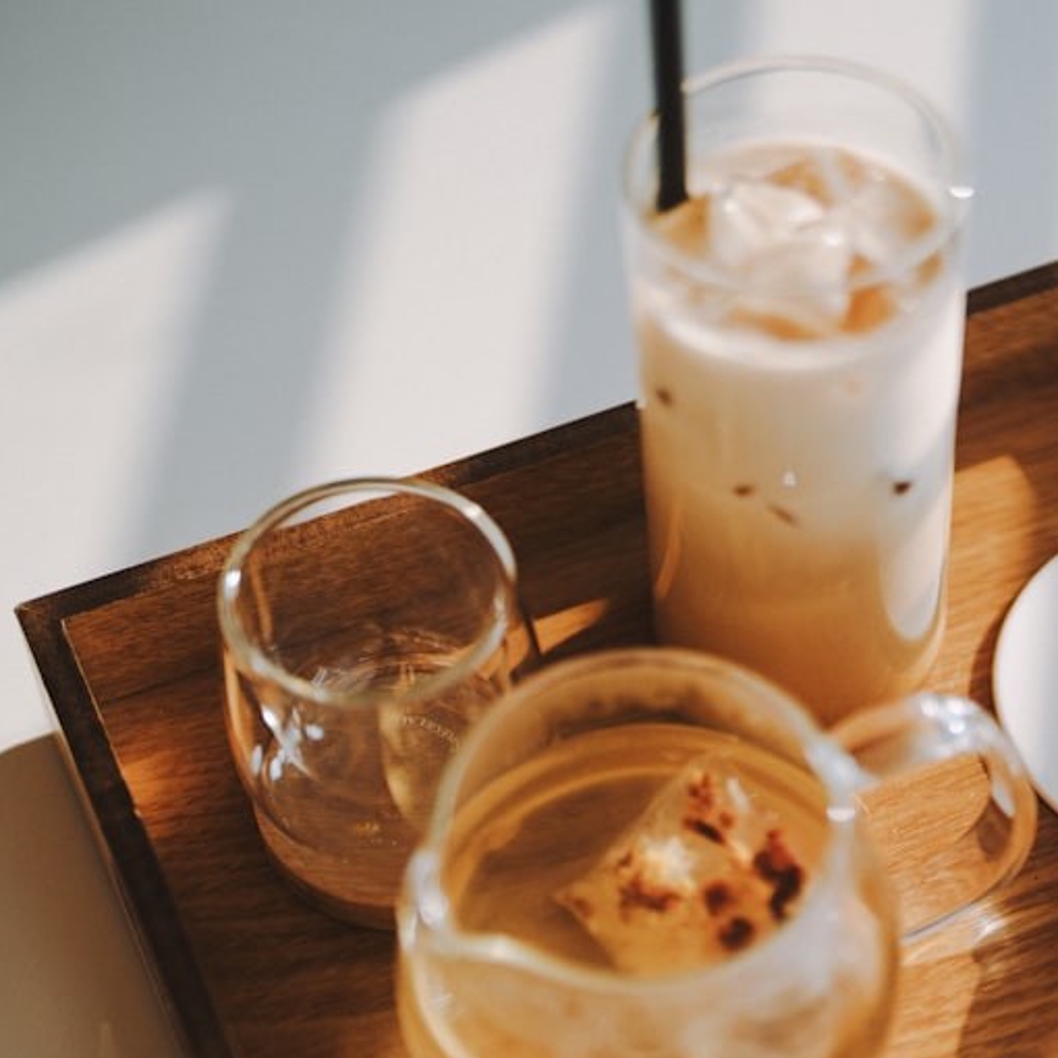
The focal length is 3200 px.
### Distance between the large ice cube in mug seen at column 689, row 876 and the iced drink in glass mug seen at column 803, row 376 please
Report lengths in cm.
Roughly 10.6 centimetres

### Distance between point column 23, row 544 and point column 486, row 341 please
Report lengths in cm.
Roughly 13.8 centimetres

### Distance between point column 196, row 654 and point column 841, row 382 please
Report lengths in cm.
Roughly 19.0 centimetres

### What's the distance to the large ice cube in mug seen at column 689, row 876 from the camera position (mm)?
Roughly 661 millimetres

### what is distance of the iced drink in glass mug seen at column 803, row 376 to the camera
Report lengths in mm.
Roughly 654 millimetres

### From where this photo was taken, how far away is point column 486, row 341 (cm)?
Roughly 88.4 centimetres

